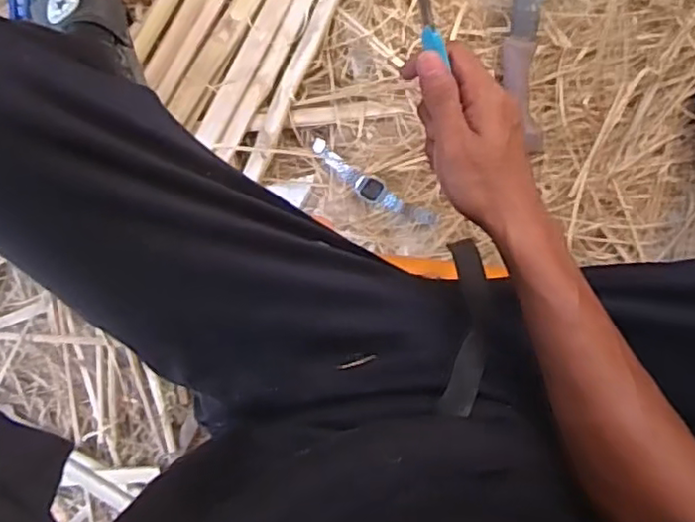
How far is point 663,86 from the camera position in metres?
0.74

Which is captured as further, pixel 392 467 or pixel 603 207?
pixel 603 207

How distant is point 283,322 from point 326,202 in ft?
1.31

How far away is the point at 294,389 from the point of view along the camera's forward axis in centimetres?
46.1

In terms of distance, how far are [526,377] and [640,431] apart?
0.08 m

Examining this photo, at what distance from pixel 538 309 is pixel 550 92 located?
1.418ft

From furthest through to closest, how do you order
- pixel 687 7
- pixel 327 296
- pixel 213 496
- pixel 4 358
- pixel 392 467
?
pixel 4 358, pixel 687 7, pixel 327 296, pixel 392 467, pixel 213 496

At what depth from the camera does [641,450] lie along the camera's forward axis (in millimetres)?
388

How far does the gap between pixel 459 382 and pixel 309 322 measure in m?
0.11

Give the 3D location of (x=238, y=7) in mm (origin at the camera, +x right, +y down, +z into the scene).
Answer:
(-130, -303, 772)

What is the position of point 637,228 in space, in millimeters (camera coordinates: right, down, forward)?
(348, -39, 774)

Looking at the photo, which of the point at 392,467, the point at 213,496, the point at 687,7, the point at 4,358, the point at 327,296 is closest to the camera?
the point at 213,496

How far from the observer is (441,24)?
0.78 metres

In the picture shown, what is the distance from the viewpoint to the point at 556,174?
0.77m

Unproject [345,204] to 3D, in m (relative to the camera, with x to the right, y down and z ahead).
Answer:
(-0.003, -0.072, 0.826)

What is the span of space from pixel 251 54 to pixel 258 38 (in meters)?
0.02

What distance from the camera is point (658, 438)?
39.1cm

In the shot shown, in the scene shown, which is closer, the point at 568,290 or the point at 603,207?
the point at 568,290

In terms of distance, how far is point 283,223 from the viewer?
445 millimetres

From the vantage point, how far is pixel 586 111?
0.75 metres

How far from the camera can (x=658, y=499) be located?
38.0 cm

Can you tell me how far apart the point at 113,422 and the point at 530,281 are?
2.197 feet

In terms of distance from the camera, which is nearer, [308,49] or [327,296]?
[327,296]
